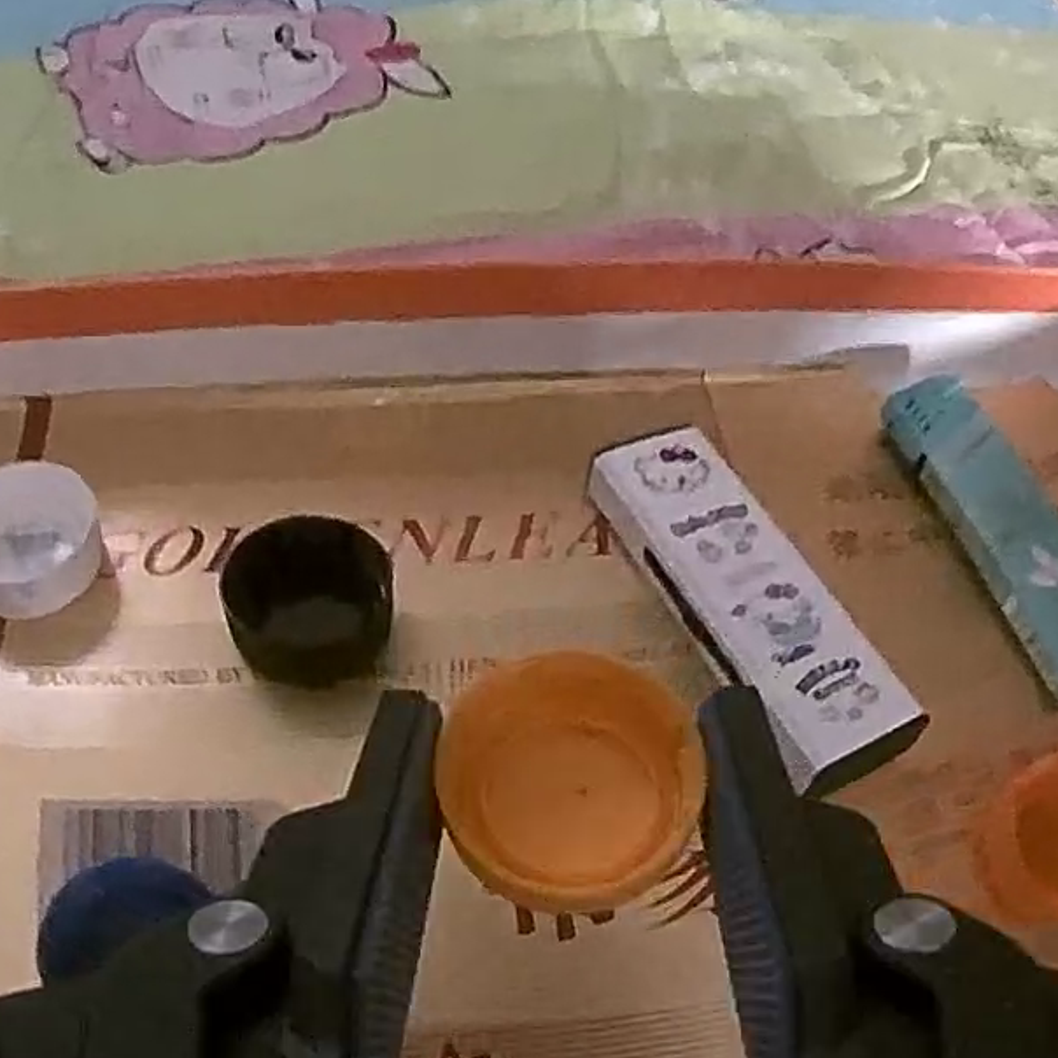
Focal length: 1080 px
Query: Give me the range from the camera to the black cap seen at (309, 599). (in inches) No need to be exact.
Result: The black cap seen at (309, 599) sits about 7 in away.
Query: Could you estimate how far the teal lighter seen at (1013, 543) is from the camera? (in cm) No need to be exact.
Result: I'd estimate 20 cm.
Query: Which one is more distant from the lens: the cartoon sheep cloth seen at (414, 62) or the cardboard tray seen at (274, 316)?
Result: The farther one is the cartoon sheep cloth.
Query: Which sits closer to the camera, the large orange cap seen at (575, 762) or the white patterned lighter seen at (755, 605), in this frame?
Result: The large orange cap is closer.
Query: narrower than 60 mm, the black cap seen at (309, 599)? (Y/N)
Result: Y.
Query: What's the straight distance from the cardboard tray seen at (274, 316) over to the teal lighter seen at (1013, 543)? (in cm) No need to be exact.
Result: About 16 cm apart.
